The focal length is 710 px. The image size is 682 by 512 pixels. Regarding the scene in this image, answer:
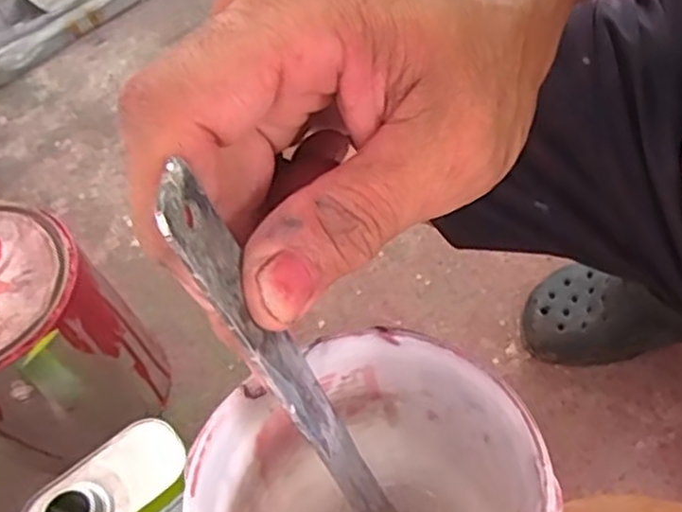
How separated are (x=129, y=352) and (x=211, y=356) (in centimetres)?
11.4

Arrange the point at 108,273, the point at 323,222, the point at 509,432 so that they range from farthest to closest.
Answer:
the point at 108,273 > the point at 509,432 > the point at 323,222

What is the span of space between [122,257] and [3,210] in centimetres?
23.1

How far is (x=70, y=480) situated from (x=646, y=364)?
52.4 cm

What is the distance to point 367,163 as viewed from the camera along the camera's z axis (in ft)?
0.595

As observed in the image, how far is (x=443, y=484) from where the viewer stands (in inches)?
10.79

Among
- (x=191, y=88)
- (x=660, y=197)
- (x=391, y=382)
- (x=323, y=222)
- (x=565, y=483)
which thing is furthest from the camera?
(x=565, y=483)

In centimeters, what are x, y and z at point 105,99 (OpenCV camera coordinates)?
(-30.4, -20.4, 101.3)

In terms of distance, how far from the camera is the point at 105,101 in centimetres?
101.4

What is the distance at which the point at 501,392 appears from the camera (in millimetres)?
203

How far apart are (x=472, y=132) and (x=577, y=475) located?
544 millimetres

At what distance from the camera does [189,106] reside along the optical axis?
151 millimetres

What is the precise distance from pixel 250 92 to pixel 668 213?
1.184 ft

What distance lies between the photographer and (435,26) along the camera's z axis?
0.176 metres

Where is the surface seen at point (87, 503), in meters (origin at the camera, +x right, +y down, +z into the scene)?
(-0.170, 0.170, 0.507)

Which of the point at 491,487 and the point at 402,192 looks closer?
the point at 402,192

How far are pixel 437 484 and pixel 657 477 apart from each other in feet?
1.443

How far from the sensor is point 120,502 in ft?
1.654

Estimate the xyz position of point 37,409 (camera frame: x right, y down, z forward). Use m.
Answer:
(-0.243, 0.127, 0.615)

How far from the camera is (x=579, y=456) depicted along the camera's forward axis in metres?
0.638

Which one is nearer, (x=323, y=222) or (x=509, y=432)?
(x=323, y=222)

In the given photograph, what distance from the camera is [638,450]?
0.631 meters

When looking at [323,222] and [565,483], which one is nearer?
[323,222]
